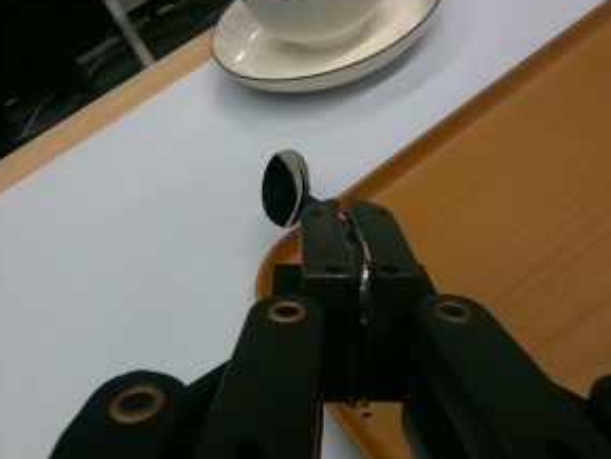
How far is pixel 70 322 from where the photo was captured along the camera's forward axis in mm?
272

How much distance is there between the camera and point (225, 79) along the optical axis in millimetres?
385

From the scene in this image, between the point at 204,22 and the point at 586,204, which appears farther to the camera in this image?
the point at 204,22

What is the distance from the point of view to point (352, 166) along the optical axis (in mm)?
284

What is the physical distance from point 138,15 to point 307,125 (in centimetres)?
199.8

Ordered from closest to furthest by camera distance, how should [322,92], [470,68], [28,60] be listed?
[470,68] → [322,92] → [28,60]

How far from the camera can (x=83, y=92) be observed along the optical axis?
1.588m

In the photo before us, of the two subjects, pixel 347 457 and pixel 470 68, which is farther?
pixel 470 68

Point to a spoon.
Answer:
[288,189]

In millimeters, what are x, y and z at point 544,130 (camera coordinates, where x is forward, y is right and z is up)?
(254, 132, 55)

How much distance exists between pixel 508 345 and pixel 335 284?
30 mm

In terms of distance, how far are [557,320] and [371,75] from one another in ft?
0.703

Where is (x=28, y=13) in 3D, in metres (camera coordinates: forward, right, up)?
(1.370, -0.844, 0.657)

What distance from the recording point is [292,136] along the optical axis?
31.6cm

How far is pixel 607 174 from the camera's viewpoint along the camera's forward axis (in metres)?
0.226

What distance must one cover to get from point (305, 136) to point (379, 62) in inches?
2.69

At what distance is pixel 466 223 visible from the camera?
232 millimetres

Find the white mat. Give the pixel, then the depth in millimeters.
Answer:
(96,246), 307 millimeters

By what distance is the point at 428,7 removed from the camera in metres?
0.321
